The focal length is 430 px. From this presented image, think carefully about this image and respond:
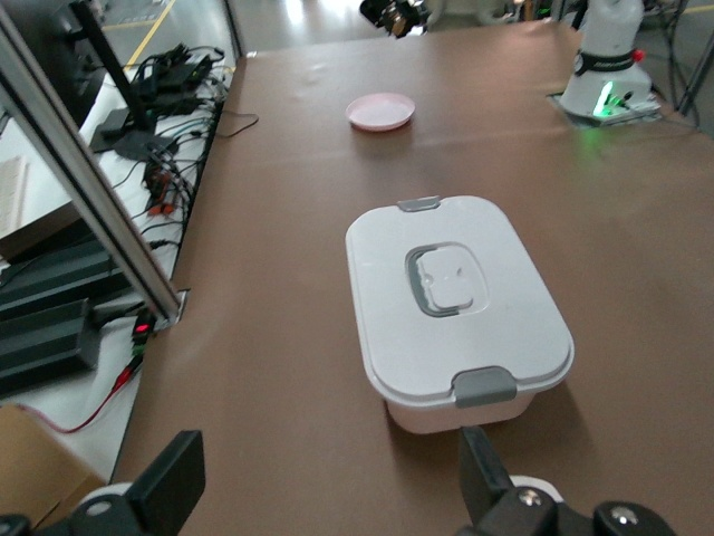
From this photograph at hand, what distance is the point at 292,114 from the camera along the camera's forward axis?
1230mm

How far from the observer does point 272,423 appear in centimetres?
60.3

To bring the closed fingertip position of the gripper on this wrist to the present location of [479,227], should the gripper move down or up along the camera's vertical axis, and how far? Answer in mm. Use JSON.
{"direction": "up", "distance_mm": 126}

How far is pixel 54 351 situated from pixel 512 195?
869 mm

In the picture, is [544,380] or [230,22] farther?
[230,22]

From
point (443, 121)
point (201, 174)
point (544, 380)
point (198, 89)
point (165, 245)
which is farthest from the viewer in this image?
point (198, 89)

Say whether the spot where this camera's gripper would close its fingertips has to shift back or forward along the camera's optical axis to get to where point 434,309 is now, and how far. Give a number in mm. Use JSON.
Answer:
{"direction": "forward", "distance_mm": 355}

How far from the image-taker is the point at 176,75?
53.01 inches

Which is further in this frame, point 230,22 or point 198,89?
point 230,22

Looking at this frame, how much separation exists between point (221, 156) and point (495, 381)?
917 mm

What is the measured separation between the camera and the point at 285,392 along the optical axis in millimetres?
634

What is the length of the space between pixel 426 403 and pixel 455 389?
0.111 feet

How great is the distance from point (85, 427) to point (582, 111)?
47.69 inches

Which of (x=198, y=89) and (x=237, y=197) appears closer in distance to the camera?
(x=237, y=197)

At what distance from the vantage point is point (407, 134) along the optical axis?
3.593 feet

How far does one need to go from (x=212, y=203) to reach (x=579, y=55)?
93.4cm

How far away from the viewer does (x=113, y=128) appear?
48.68 inches

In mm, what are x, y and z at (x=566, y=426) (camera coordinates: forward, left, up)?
(562, -269, -201)

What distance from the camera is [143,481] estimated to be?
0.116 meters

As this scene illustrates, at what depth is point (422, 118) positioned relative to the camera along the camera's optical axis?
1.143 metres

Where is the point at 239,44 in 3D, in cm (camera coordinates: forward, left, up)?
(151.8, 42.9, 80.8)

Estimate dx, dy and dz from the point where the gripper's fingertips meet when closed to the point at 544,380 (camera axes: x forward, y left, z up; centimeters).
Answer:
(28.9, -20.4, -5.1)

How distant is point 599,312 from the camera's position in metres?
0.677

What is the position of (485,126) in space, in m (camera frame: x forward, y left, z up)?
(1.088, -0.316, 0.368)

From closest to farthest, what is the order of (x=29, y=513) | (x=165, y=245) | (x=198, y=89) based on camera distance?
(x=29, y=513), (x=165, y=245), (x=198, y=89)

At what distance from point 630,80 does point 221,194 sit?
98.8 cm

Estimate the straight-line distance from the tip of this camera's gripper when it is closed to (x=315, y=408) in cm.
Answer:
47.0
